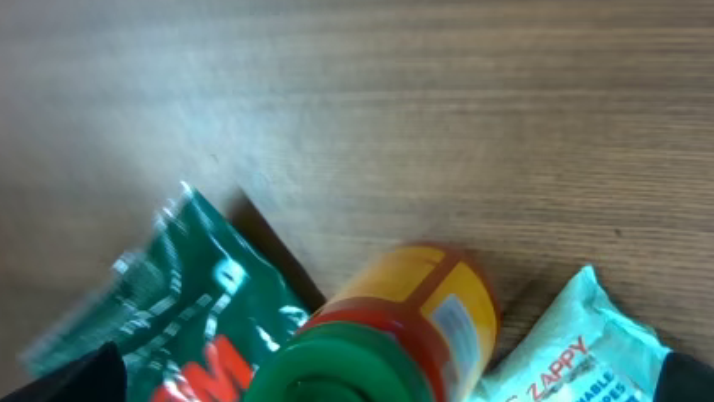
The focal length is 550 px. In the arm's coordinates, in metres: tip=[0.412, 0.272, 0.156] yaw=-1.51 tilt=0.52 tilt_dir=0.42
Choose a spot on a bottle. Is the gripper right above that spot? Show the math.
Bottle: at (363, 384)
Going straight down, the gripper lands at: (450, 290)
Error right in the image ≈ -0.016 m
Error up in the image ≈ -0.016 m
Image right, in the arm's axes = (cos(yaw), sin(yaw)) = (cos(-1.51), sin(-1.51)) = (0.061, -0.998)
Image up, in the arm's axes = (-sin(yaw), cos(yaw)) = (0.998, 0.061)
Move = error right · image right + error up · image up = -0.016 · (0.061, -0.998) + (-0.016) · (0.998, 0.061) = (-0.017, 0.015) m
New position = tip + move = (0.412, 0.272) + (-0.017, 0.015) = (0.395, 0.287) m
Distance to move = √((-0.017)² + 0.015²) = 0.023 m
Lined up (within 0.02 m)? 0.023 ≥ 0.02, so no
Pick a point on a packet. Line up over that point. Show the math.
Packet: at (197, 311)
Going straight down, the gripper lands at: (450, 290)
Error right in the image ≈ -0.130 m
Error up in the image ≈ -0.023 m
Image right, in the arm's axes = (cos(yaw), sin(yaw)) = (cos(-1.51), sin(-1.51)) = (0.061, -0.998)
Image up, in the arm's axes = (-sin(yaw), cos(yaw)) = (0.998, 0.061)
Move = error right · image right + error up · image up = -0.130 · (0.061, -0.998) + (-0.023) · (0.998, 0.061) = (-0.031, 0.128) m
New position = tip + move = (0.412, 0.272) + (-0.031, 0.128) = (0.381, 0.400) m
Distance to move = √((-0.031)² + 0.128²) = 0.132 m
Lined up before the move (within 0.02 m)? 0.132 ≥ 0.02, so no
